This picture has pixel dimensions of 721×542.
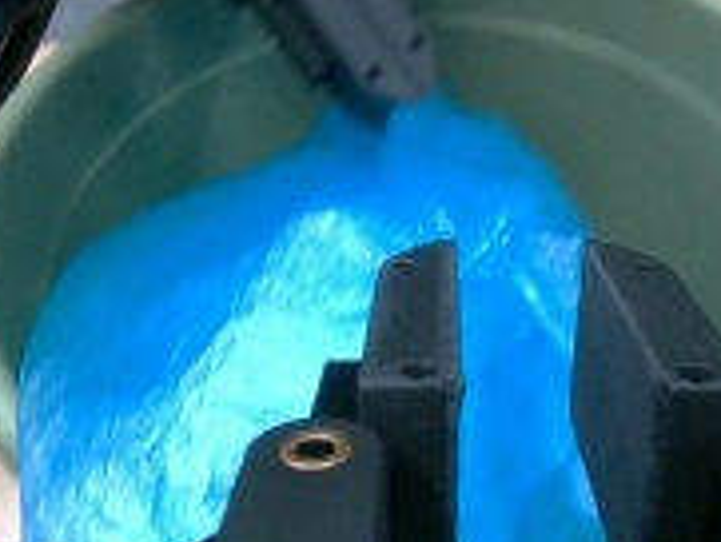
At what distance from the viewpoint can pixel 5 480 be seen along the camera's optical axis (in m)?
0.39

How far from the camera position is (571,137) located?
0.29 meters

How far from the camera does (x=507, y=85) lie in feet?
0.96

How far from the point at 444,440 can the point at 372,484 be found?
0.036 feet

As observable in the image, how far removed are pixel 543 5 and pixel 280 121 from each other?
0.09 m

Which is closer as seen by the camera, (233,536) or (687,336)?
(233,536)

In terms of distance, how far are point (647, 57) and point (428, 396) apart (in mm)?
221

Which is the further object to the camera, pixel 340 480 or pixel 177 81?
pixel 177 81

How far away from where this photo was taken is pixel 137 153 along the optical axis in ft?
0.88

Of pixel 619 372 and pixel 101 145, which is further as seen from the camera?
pixel 101 145

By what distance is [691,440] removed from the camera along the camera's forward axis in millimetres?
71

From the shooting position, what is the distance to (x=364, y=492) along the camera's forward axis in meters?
0.06

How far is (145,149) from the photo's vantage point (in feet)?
0.88

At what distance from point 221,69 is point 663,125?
0.460ft

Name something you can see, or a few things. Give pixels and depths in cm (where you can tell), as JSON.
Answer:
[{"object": "bin", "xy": [707, 101], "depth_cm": 24.9}, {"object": "bag", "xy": [189, 380]}]

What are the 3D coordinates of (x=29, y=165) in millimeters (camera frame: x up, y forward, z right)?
(27, 229, -84)

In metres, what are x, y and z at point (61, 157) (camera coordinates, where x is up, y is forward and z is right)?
(0.031, 0.241, -0.080)

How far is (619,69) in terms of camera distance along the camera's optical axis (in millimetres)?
270
